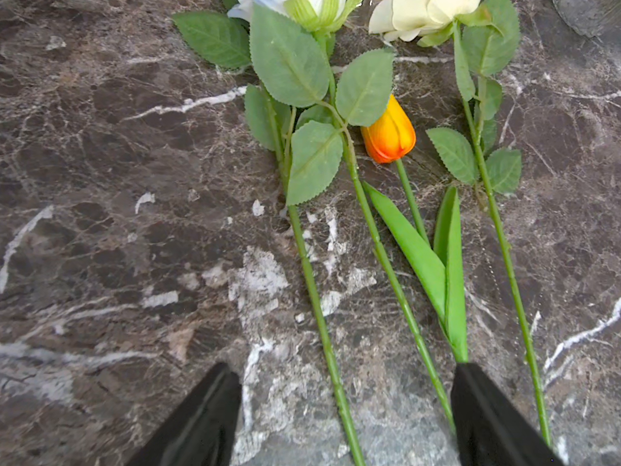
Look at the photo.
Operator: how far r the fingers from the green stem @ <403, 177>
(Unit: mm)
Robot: 154mm
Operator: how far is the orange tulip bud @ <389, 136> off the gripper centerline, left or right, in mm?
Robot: 28mm right
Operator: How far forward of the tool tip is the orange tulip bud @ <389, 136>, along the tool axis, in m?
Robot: 0.147m
